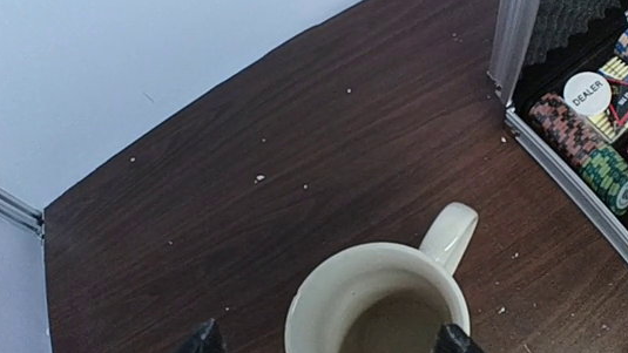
Q1. Which sideways direction should the gripper take to stay clear of the white mug seen at x=366, y=314?
A1. left

Q2. Tell me: which way should the gripper move sideways to avoid the handle seen at x=445, y=242, left or right?
A2. left

Q3. To land on the handle seen at x=445, y=242, should the white mug seen at x=366, y=314 move up or down on screen?
A3. up

